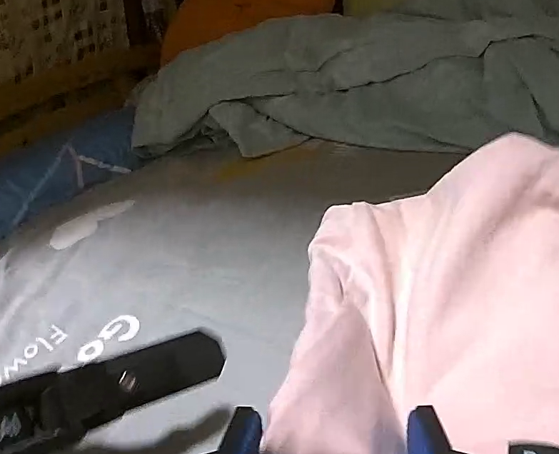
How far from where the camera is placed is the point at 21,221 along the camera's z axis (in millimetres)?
571

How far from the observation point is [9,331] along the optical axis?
0.31m

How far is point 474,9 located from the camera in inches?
28.37

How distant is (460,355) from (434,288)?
0.02 m

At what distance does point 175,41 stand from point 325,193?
75.3 centimetres

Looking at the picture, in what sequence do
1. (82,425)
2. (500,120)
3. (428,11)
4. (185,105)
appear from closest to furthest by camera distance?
(82,425) → (500,120) → (185,105) → (428,11)

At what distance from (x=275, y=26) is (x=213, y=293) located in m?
0.63

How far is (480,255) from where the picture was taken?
13.9 centimetres

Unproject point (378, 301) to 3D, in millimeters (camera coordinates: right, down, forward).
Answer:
(33, 25, 143)

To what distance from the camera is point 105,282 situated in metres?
0.35

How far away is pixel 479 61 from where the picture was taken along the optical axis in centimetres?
51.5

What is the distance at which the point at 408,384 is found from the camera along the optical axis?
121mm

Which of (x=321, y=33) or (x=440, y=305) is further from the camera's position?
(x=321, y=33)

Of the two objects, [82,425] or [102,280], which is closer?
[82,425]

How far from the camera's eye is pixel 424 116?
53.4cm

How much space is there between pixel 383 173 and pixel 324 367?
1.246ft

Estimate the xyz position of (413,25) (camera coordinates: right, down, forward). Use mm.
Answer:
(196, -326, 619)

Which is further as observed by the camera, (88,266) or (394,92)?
(394,92)

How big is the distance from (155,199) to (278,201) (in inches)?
7.13

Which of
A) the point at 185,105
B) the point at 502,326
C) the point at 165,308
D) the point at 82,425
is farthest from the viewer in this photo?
the point at 185,105

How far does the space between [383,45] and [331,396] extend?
615mm

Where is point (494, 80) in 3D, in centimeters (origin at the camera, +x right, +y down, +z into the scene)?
(25.7, -19.4, 48.0)

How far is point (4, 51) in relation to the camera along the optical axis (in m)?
0.82
